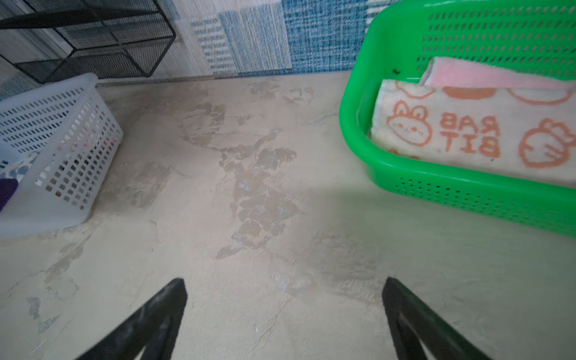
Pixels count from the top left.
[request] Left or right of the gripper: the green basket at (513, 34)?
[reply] Aligning the TCP with the green basket at (513, 34) requires a shift to the right.
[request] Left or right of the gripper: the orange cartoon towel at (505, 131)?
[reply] Aligning the TCP with the orange cartoon towel at (505, 131) requires a shift to the right.
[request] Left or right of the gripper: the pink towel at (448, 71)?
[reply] Aligning the TCP with the pink towel at (448, 71) requires a shift to the right.
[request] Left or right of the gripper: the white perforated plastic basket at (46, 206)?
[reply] Aligning the TCP with the white perforated plastic basket at (46, 206) requires a shift to the left.
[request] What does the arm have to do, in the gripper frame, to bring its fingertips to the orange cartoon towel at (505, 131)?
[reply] Measured from the fingertips in the end effector's frame, the orange cartoon towel at (505, 131) lies 22.6 centimetres right, 3.4 centimetres up and 13.9 centimetres forward.
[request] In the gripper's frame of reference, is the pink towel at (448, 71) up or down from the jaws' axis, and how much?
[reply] The TCP, moving up or down in the gripper's own frame to center on the pink towel at (448, 71), needs to go 8.4 centimetres up.
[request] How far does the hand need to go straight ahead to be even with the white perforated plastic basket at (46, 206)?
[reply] In the pointing direction, the distance still to close between the jaws and the white perforated plastic basket at (46, 206) is 16.6 centimetres.
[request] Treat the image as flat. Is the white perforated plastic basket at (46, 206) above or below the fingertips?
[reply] The white perforated plastic basket at (46, 206) appears above the fingertips in the image.
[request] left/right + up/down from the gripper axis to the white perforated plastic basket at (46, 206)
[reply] Aligning the claw with the white perforated plastic basket at (46, 206) in gripper coordinates takes 31.5 centimetres left and 6.7 centimetres down.
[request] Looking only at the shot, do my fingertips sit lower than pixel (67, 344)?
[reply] No.
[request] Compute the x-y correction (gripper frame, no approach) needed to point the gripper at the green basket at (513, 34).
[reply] Aligning the claw with the green basket at (513, 34) in the end effector's frame takes 28.3 centimetres right and 12.2 centimetres up.
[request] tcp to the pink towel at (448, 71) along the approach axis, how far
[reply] To be level with the pink towel at (448, 71), the gripper must still advance 23.8 centimetres.
